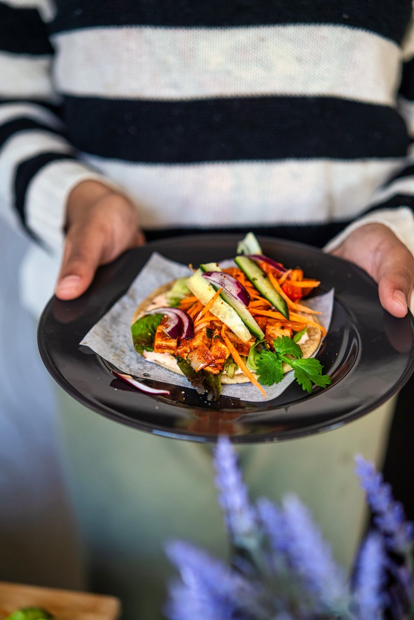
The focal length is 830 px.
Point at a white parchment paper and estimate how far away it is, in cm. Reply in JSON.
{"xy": [139, 368], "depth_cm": 58.2}
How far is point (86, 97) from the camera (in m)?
0.719
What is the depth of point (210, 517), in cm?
83.9
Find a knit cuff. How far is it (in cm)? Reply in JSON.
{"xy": [56, 198], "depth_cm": 69.5}
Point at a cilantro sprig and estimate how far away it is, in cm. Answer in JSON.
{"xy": [294, 360], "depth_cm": 55.0}
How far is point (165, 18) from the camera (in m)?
0.658
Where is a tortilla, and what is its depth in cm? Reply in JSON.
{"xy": [225, 378], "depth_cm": 57.4}
